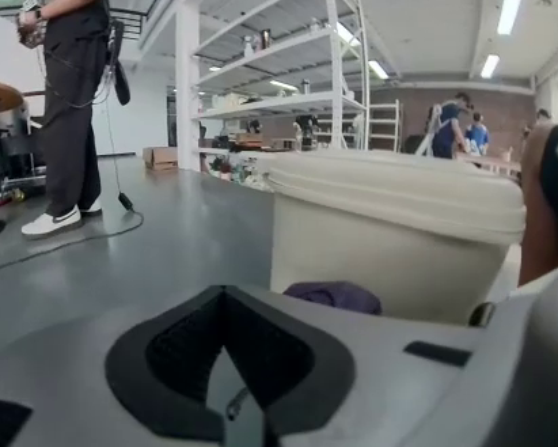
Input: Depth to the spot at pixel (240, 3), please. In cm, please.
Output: 197.4
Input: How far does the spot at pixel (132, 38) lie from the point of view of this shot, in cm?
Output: 259.9
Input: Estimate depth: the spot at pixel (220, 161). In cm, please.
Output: 256.5
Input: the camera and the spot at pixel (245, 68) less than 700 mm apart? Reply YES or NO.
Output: NO
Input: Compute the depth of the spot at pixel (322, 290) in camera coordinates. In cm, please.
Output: 17.0
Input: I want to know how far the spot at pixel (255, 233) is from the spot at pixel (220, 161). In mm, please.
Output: 1916
